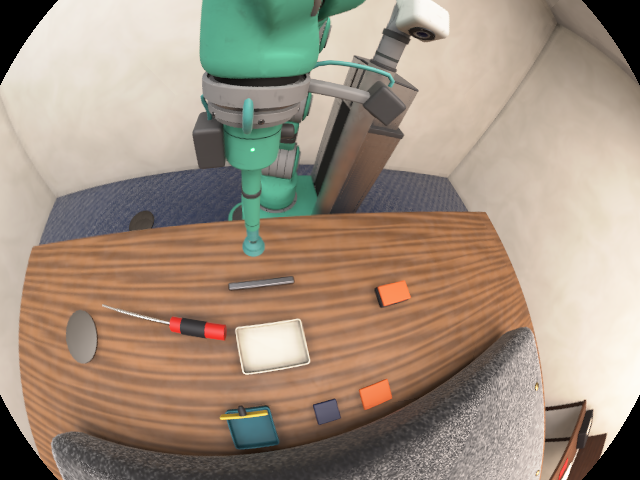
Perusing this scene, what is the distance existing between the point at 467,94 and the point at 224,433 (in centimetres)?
247.8

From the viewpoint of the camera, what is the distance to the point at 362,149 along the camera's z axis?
1.716 ft

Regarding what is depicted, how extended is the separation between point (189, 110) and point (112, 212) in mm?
984

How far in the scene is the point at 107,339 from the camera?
0.931ft

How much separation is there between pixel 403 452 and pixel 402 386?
0.205 meters

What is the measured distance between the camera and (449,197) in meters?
2.154

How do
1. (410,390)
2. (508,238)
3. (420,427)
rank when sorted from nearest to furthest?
1. (420,427)
2. (410,390)
3. (508,238)

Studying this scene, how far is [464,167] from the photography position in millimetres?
2099

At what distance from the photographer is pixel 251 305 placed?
43.8 centimetres

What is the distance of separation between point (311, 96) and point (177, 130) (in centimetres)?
124.2

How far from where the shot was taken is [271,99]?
0.309ft

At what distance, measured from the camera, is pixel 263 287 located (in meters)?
0.452

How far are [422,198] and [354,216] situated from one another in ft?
5.470

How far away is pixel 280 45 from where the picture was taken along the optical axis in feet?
0.237

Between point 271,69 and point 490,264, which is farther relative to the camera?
point 490,264

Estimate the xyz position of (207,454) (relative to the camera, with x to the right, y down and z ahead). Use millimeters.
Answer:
(-233, 445, 236)

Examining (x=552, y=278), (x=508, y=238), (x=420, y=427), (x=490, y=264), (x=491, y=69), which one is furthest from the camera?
(x=508, y=238)

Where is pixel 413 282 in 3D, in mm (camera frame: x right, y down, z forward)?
(270, 123, 571)

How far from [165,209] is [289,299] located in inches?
52.52

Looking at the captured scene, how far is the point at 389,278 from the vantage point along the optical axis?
1.831ft

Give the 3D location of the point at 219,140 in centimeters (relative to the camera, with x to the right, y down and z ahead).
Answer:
(-6.9, -6.8, 12.4)

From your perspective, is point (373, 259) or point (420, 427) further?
point (373, 259)

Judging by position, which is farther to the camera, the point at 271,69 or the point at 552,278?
the point at 552,278
